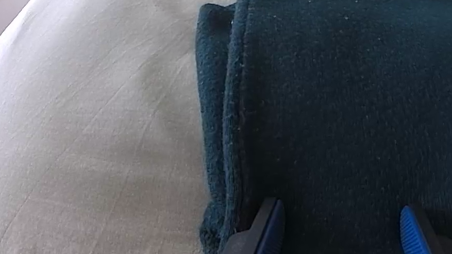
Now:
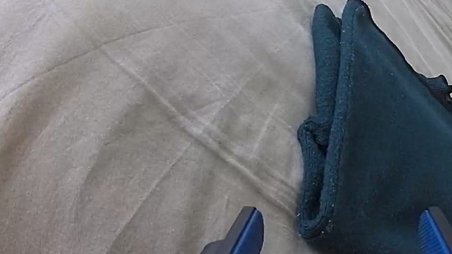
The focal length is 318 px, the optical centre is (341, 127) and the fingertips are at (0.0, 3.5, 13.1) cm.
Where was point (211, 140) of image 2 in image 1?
out of view
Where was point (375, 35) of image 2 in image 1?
out of view
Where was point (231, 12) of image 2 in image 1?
[83, 125]
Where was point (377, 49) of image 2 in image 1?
out of view
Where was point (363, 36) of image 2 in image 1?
[273, 1]
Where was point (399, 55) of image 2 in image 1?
out of view
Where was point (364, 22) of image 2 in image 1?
out of view
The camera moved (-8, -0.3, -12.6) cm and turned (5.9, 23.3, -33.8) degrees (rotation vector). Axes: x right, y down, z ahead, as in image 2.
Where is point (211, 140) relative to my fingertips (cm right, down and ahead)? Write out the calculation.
In image 1: out of view, so can't triangulate
Depth: about 14.3 cm
Right of the camera: about -6.2 cm
Down from the camera: about 0.6 cm
Offset = (right, down, depth) - fingertips = (-6.2, 0.6, 14.3) - (0.0, 3.5, 13.1) = (-6.2, -2.9, 1.2) cm
If I closed now, would that point be between the fingertips? no
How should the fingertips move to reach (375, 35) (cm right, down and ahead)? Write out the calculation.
In image 1: out of view, so can't triangulate
Depth: about 33.0 cm
Right of the camera: about 3.7 cm
Down from the camera: about -9.8 cm
Offset = (right, down, depth) - fingertips = (3.7, -9.8, 33.0) - (0.0, 3.5, 13.1) = (3.7, -13.3, 19.9) cm
If I closed now, would that point be between the fingertips? no
